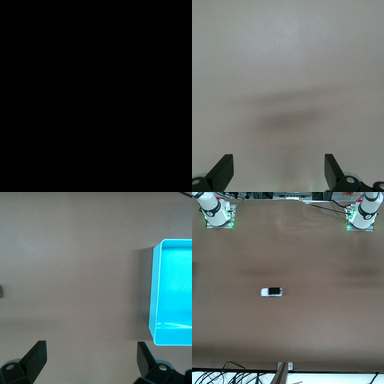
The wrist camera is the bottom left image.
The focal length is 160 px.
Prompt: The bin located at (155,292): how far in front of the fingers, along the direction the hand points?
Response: 327 mm

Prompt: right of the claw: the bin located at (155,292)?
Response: Yes

